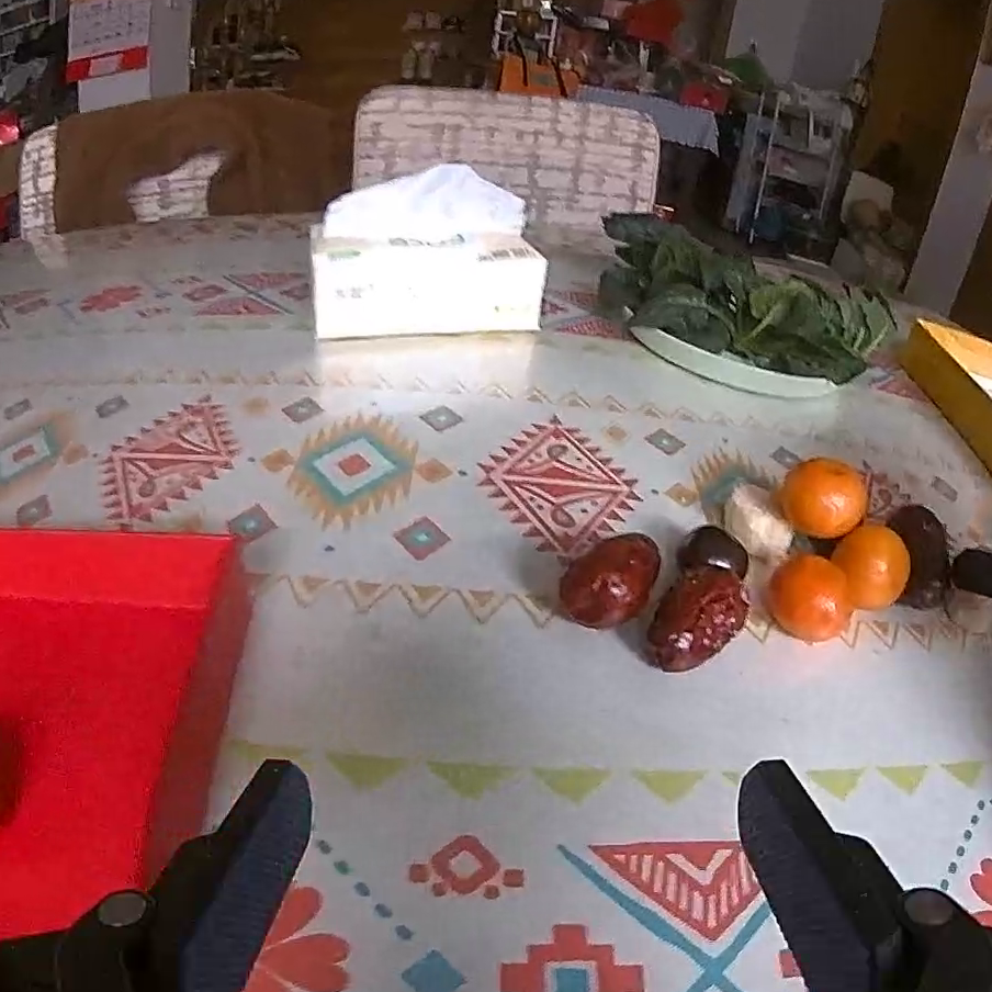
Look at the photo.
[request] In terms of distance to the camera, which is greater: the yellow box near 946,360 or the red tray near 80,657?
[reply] the yellow box
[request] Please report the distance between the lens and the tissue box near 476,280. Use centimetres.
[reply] 36.9 centimetres
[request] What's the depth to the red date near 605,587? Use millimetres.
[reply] 222 millimetres
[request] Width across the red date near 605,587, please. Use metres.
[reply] 0.026 metres
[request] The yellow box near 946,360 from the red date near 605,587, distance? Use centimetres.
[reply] 39.7 centimetres
